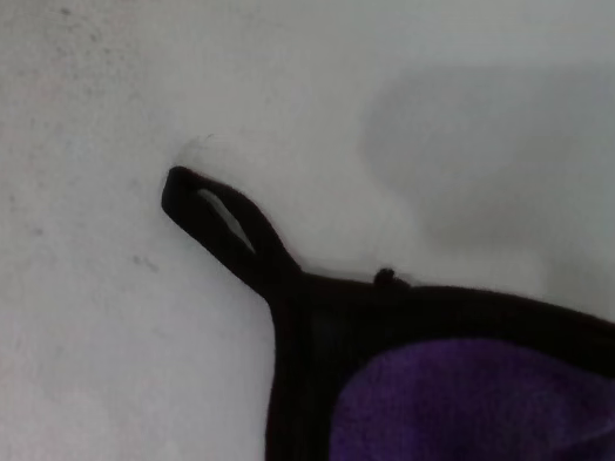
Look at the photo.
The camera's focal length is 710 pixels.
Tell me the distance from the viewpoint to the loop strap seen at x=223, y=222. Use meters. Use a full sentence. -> Looking through the camera, the loop strap seen at x=223, y=222 is about 0.208 m away.
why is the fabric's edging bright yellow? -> it's not yellow, the edging is black.
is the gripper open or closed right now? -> i can't tell, since no gripper fingers are visible in the photo.
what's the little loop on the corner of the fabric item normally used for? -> hanging it up
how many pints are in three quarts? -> six pints
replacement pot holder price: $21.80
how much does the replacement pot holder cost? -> $21.80
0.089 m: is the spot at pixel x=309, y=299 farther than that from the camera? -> Yes.
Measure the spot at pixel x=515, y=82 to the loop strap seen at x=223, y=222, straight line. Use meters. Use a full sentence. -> The loop strap seen at x=223, y=222 lies at a distance from the spot at pixel x=515, y=82 of about 0.107 m.
